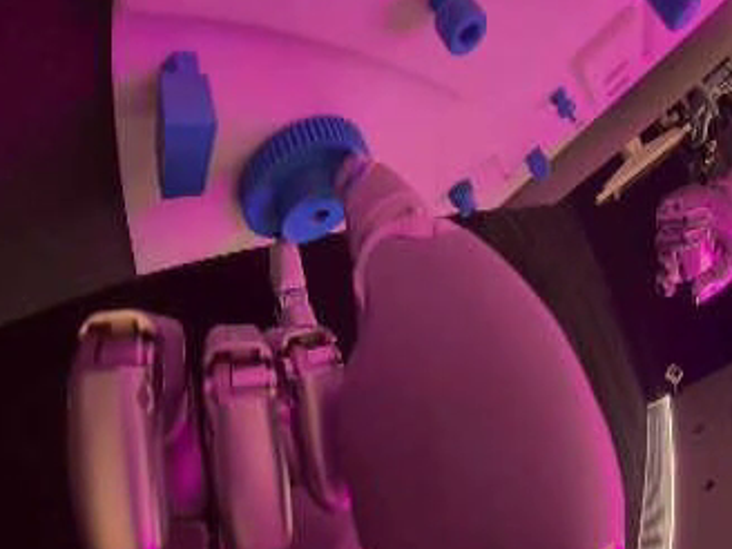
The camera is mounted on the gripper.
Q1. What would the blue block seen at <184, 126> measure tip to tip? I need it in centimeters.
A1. Approx. 3.1 cm.

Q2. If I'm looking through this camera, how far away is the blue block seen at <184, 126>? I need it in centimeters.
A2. Approx. 5.6 cm.

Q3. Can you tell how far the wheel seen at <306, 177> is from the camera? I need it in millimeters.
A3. Approx. 113 mm.

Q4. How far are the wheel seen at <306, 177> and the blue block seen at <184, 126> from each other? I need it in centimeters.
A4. Approx. 6.0 cm.

